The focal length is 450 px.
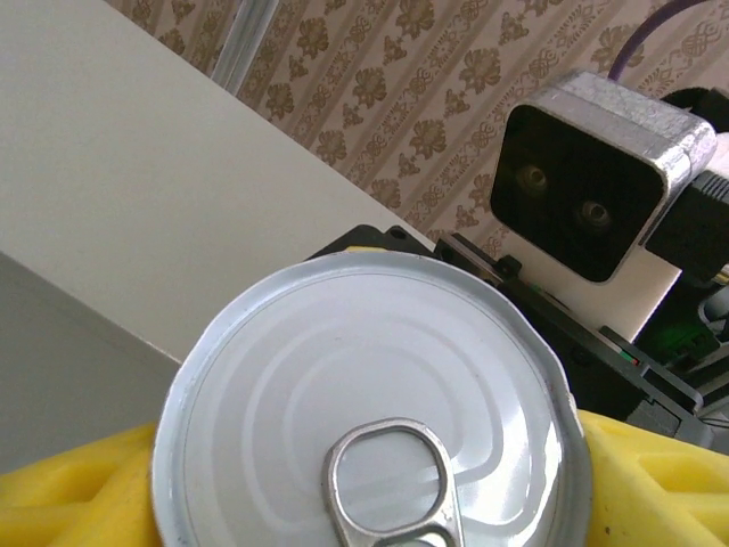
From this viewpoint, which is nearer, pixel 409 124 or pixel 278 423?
pixel 278 423

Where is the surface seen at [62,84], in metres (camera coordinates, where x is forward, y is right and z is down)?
(0.217, -0.152, -0.094)

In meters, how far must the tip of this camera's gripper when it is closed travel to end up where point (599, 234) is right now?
0.076

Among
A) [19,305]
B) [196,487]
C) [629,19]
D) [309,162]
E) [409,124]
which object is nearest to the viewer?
[196,487]

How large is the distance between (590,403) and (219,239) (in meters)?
0.164

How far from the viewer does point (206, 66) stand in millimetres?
842

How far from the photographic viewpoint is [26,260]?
0.146m

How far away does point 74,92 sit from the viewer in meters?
0.218

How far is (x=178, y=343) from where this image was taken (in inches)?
6.19

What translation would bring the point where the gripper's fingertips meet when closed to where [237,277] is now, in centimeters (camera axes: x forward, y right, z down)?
(10.3, -6.0, -3.3)

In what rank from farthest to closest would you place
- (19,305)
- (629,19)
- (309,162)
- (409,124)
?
(409,124)
(629,19)
(309,162)
(19,305)

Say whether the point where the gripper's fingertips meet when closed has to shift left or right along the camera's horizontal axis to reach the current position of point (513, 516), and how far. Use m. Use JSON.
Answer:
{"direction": "right", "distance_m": 0.022}

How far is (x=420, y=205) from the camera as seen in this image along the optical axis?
2.679 ft

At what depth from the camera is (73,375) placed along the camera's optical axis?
0.168 m

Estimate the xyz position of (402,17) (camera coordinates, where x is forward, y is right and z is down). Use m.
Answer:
(0.724, 0.056, -0.421)

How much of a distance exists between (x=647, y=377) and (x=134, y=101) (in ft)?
0.892

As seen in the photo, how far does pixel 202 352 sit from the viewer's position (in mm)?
80

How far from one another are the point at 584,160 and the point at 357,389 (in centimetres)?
7.7

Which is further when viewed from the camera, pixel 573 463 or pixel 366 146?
pixel 366 146

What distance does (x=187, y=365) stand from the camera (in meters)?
0.079

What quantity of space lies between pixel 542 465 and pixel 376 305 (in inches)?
1.61

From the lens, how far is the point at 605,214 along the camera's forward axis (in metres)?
0.110

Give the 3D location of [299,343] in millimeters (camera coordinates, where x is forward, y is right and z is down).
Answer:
(82, -13, 13)

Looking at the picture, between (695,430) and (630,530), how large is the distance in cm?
7.6

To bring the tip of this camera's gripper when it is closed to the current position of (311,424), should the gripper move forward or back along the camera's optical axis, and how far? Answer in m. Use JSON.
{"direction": "back", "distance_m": 0.019}

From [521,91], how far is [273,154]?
0.536 meters

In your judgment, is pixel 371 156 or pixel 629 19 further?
pixel 371 156
